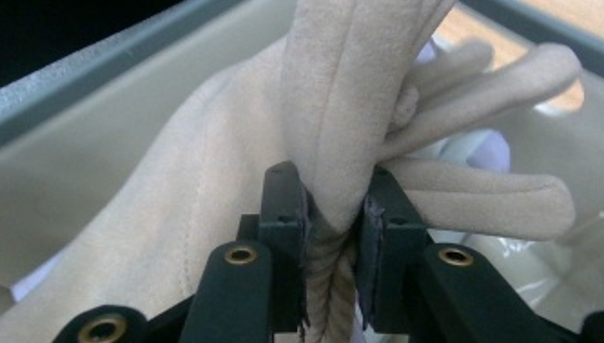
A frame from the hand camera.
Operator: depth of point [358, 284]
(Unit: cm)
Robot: It's roughly 8.9cm from the lens.
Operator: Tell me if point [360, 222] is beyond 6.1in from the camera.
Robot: No
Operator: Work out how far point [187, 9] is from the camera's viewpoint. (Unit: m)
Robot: About 0.181m from the camera.
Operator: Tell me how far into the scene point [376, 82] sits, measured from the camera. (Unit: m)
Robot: Maybe 0.075m.
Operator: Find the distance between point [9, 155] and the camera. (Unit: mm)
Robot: Roughly 164mm.
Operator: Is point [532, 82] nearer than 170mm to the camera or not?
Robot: Yes
